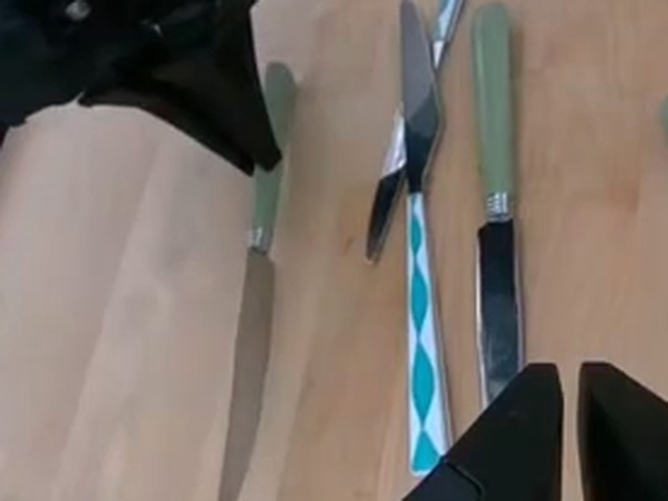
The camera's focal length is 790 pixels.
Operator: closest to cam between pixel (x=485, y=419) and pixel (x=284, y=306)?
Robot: pixel (x=485, y=419)
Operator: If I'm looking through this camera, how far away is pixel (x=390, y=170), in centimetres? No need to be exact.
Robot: 36 centimeters
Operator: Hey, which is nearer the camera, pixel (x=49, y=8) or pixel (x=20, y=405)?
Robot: pixel (x=49, y=8)
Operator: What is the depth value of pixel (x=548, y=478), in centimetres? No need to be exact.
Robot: 7 centimeters
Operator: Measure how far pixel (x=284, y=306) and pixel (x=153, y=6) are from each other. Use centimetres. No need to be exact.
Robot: 13 centimeters
